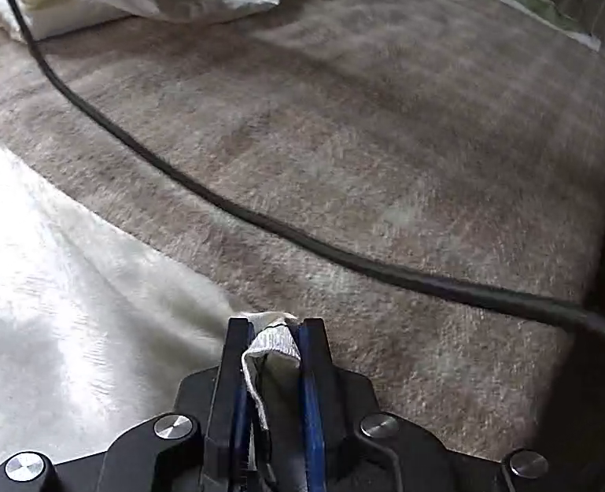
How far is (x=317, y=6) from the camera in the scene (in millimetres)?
329

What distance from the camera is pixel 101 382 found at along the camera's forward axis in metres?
0.11

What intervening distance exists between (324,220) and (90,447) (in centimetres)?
11.2

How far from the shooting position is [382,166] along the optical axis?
20.6 cm

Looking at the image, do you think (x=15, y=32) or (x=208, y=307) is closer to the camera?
(x=208, y=307)

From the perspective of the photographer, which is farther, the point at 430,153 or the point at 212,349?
the point at 430,153

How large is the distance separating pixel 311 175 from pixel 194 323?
0.09 m

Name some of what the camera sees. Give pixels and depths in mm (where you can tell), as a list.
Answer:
- thick black cable [166, 169]
- beige-and-brown checked woven blanket [325, 127]: 219 mm

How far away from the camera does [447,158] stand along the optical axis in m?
0.22

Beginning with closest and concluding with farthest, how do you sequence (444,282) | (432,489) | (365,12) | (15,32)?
1. (432,489)
2. (444,282)
3. (15,32)
4. (365,12)

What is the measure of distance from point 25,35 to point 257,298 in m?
0.20

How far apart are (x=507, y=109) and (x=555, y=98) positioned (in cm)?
6.8

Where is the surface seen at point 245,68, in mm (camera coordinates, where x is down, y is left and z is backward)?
(-93, 29, -243)

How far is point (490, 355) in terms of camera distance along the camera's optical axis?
0.483ft

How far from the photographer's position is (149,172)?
0.583ft

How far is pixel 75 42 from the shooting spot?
23.4 cm

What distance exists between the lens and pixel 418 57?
295 mm

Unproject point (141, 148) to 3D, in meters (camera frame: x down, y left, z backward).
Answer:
(-0.039, 0.065, -0.186)
